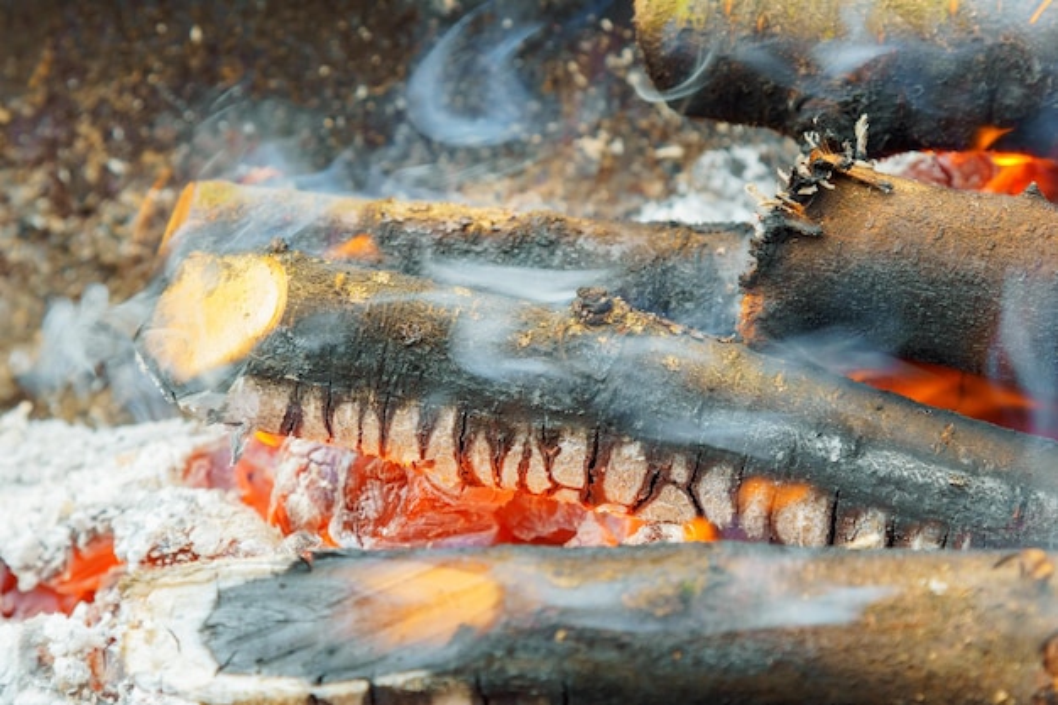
Can you tell how far the split firewood located at (482, 247) is from the camera? -> 73.3 centimetres
